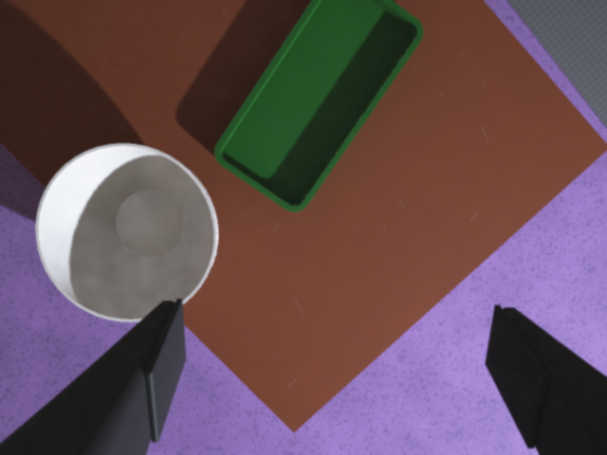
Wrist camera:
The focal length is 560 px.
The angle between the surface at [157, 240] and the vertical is 90°.
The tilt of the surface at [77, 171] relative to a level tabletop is 76°.
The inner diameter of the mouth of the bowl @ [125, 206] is 0.113 metres.
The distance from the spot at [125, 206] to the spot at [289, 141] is 0.132 metres.
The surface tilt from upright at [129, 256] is 48°.
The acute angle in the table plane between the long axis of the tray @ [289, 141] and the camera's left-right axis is 55°.
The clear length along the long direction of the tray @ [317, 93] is 0.154 metres.
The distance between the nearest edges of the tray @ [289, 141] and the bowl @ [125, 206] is 0.024 metres.
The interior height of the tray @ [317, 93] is 0.013 metres.
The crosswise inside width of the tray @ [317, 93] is 0.070 metres.
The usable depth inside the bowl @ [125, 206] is 0.059 metres.
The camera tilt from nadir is 7°.
